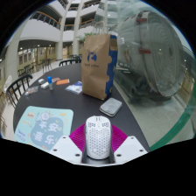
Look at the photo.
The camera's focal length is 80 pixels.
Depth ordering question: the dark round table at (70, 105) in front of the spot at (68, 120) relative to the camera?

No.

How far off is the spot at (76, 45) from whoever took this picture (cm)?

Estimated at 593.9cm.

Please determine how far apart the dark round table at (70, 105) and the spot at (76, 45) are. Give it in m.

Around 7.891m.

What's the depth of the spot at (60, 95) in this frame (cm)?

It's about 37.7cm away.

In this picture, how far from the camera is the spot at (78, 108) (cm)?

Somewhere near 30.4cm.

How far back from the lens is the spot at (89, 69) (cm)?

That's 30.2cm.

